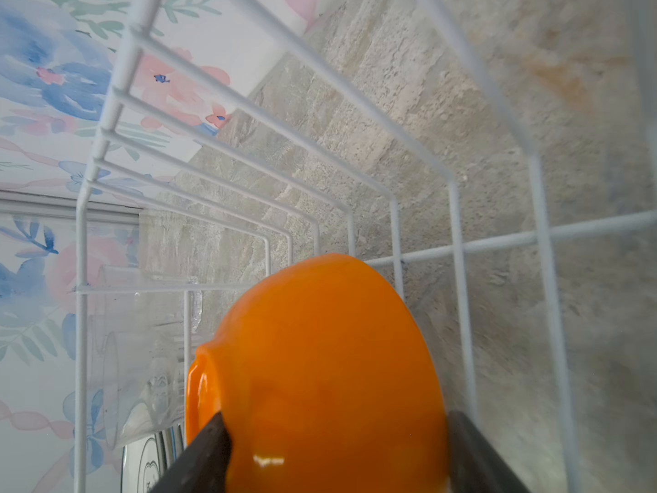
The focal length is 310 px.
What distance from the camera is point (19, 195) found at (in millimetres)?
554

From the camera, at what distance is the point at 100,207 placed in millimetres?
628

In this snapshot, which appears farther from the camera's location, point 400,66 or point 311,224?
point 311,224

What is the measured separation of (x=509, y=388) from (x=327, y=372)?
74mm

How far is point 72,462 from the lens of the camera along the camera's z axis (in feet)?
1.836

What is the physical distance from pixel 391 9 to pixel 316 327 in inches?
6.43

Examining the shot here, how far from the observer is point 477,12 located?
0.130 m

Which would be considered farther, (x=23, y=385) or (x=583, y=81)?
(x=23, y=385)

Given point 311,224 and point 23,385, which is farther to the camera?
point 23,385

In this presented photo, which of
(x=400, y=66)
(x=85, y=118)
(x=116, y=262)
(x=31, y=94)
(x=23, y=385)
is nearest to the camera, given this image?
(x=400, y=66)

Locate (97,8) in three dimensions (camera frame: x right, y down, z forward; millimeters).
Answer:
(-169, -164, 236)

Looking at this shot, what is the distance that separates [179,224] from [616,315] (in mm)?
448

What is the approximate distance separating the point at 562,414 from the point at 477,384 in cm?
2.8

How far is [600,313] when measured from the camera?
0.094 m

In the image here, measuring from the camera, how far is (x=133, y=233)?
0.685m

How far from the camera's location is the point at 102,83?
1.014 feet

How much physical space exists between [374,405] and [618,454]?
7.6cm

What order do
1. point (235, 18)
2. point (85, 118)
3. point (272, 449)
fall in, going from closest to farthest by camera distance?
1. point (272, 449)
2. point (235, 18)
3. point (85, 118)

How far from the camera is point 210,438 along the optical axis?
0.081 meters

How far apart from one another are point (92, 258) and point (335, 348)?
2.359 feet

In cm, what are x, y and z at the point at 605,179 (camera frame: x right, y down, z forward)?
(8.8, -2.0, 9.5)

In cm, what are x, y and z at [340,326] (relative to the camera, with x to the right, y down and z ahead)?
(0.4, 2.3, 9.4)

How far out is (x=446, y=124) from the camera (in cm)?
13.8
